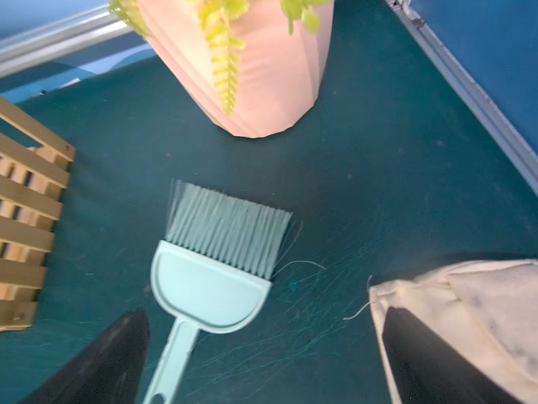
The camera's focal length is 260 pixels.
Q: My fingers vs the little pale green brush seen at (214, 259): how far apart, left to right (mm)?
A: left: 49 millimeters
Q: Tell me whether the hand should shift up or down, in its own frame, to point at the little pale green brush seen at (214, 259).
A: down
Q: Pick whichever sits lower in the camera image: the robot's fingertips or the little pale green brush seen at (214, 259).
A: the robot's fingertips
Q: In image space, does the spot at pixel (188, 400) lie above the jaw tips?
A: no
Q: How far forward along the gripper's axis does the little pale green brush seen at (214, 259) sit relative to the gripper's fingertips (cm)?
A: ~13.1 centimeters
